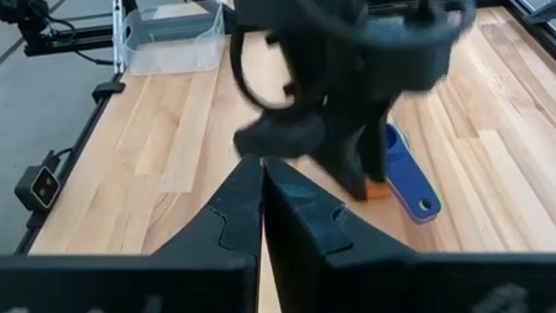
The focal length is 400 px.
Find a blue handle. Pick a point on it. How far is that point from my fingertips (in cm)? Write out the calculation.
Where the fingertips would meet: at (265, 170), depth ≈ 10.9 cm
Blue handle: at (409, 184), depth ≈ 39.6 cm
Ahead = object depth - fingertip depth = 39.6 - 10.9 = 28.7 cm
Right of the fingertips ≈ 17.2 cm
Down from the fingertips ≈ 6.3 cm
Straight-line distance = sqrt(ahead^2 + right^2 + down^2) = sqrt(28.7^2 + 17.2^2 + 6.3^2) = 34.0 cm
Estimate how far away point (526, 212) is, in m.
0.421
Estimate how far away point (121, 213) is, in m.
0.517
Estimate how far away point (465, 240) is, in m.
0.408
